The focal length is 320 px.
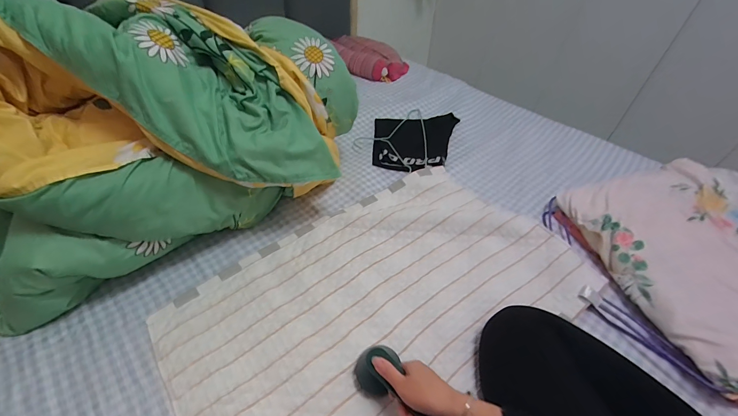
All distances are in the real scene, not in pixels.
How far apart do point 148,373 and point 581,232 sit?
2.916 feet

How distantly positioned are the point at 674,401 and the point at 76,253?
3.057ft

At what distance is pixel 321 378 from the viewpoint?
0.522 metres

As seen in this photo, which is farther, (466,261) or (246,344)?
(466,261)

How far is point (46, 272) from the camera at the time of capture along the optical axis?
488 millimetres

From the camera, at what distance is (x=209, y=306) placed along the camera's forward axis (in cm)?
60.4

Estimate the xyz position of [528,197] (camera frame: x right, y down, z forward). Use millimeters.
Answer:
(406, -28, 811)

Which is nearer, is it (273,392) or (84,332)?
(273,392)

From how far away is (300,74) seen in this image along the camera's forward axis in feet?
2.165

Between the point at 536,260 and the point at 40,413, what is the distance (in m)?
0.896

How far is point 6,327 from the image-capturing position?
0.554 meters

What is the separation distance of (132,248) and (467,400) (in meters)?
0.588

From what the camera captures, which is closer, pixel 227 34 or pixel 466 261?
pixel 227 34

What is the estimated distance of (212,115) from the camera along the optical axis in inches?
21.20

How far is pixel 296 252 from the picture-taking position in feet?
2.281

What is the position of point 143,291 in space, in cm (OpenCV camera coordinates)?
(-44.6, 16.5, 62.9)

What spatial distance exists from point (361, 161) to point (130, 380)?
0.674m

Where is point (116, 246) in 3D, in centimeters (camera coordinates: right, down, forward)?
(-43.2, 6.6, 54.6)

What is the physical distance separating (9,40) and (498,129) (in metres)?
1.074

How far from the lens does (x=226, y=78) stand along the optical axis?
1.925ft

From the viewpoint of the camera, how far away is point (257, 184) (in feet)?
1.936
